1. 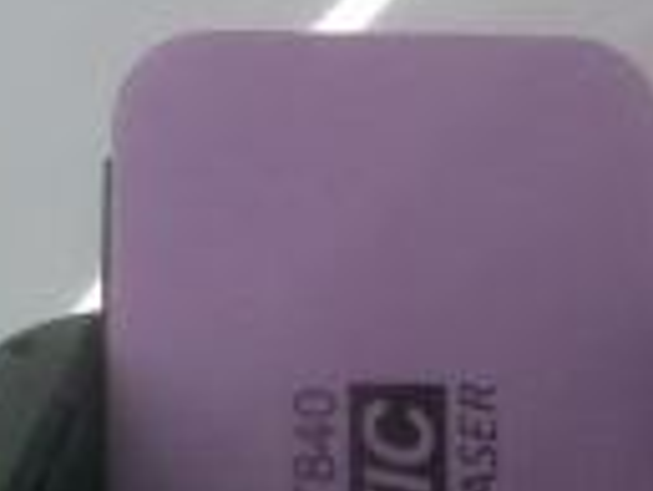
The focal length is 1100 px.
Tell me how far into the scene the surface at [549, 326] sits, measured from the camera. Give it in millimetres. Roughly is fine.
87

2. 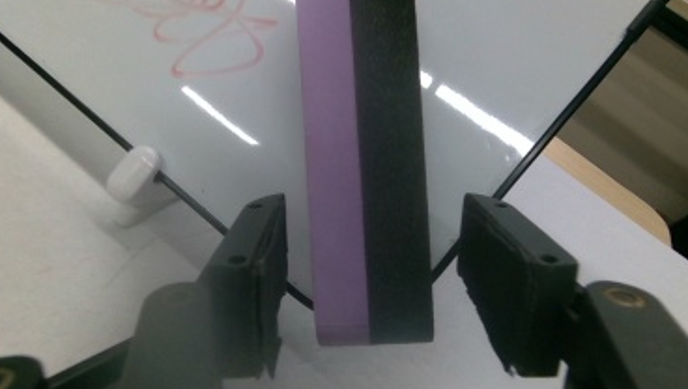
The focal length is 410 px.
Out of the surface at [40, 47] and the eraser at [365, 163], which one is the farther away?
surface at [40, 47]

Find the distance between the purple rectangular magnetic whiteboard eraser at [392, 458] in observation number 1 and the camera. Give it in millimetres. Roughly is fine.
83

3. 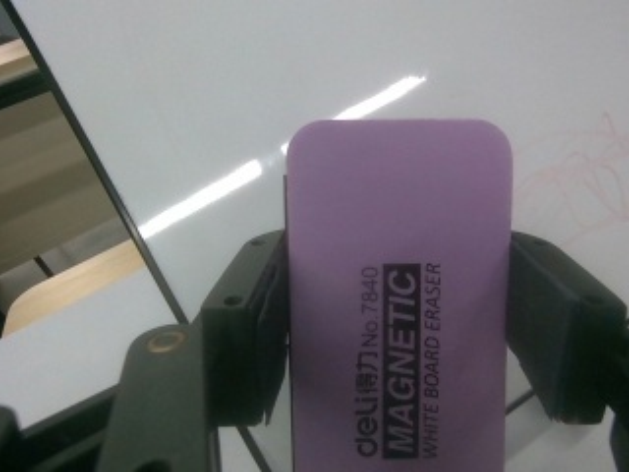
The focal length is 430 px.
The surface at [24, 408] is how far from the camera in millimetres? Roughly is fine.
292

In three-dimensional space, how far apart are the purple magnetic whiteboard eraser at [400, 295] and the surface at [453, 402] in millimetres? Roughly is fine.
23

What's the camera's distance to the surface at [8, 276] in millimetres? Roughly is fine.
1329

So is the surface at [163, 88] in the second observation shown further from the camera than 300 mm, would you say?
no

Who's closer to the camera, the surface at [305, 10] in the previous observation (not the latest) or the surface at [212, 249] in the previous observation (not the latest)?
surface at [305, 10] in the previous observation (not the latest)

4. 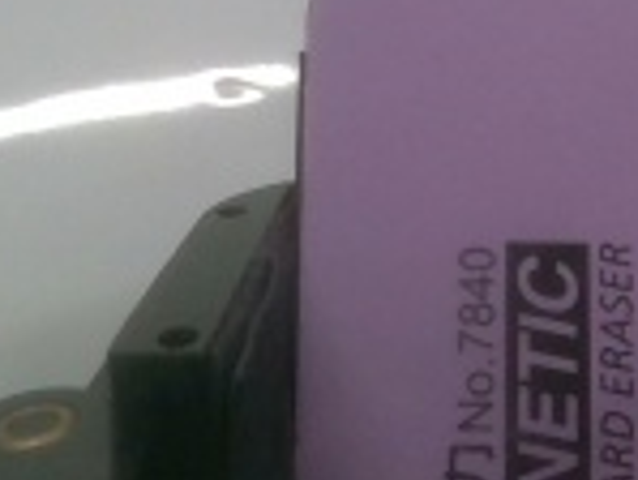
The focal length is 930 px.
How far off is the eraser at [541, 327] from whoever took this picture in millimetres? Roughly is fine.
82

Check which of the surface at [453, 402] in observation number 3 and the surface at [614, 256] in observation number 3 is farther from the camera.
surface at [614, 256] in observation number 3

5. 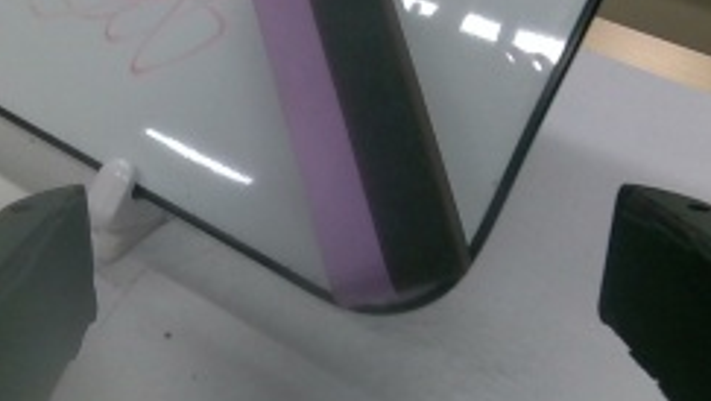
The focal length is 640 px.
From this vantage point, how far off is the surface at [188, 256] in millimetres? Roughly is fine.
216

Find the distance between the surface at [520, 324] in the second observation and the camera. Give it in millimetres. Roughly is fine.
75

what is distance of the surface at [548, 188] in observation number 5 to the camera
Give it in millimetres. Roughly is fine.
280

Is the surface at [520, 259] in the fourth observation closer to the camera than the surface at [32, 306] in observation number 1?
yes

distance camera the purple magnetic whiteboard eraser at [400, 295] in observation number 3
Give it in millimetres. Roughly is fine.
82

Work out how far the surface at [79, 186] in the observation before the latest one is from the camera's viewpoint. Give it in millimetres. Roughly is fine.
185

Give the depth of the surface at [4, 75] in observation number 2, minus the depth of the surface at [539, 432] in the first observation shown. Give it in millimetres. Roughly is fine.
97

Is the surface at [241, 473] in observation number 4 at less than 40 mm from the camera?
no

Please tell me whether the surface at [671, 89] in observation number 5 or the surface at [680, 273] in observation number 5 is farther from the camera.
surface at [671, 89] in observation number 5

